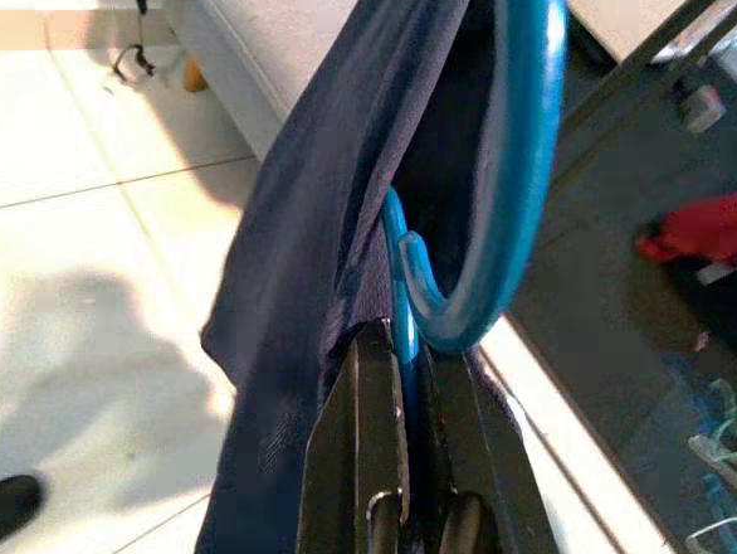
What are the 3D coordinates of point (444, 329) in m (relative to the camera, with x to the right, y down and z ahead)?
(0.010, 0.007, 0.064)

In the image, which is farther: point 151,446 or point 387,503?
point 151,446

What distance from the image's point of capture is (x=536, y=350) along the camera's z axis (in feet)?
3.829

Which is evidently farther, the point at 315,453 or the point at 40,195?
the point at 40,195

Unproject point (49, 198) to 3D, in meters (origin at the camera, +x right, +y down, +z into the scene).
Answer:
(-0.555, -0.137, 0.863)

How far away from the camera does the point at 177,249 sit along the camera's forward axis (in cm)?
92.3

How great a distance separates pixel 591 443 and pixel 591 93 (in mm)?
823

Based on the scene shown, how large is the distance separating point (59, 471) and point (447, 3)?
80.0cm

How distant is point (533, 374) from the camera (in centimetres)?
112.8

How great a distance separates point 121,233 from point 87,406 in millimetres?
309

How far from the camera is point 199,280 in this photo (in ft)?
2.993

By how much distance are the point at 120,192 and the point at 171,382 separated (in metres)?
0.378

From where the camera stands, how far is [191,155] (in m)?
1.033

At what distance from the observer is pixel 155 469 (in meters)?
0.740

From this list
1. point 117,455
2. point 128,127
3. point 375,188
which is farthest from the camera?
point 128,127

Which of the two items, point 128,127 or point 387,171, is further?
point 128,127

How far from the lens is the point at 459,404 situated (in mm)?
73

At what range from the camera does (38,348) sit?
2.467 feet

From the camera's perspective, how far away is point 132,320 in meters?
0.831

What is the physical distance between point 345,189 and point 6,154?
0.997 meters

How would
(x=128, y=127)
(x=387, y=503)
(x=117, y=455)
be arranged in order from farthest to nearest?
1. (x=128, y=127)
2. (x=117, y=455)
3. (x=387, y=503)

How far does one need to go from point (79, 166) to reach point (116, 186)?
2.86 inches

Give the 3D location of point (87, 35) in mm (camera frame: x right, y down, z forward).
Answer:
(-574, -492, 1006)
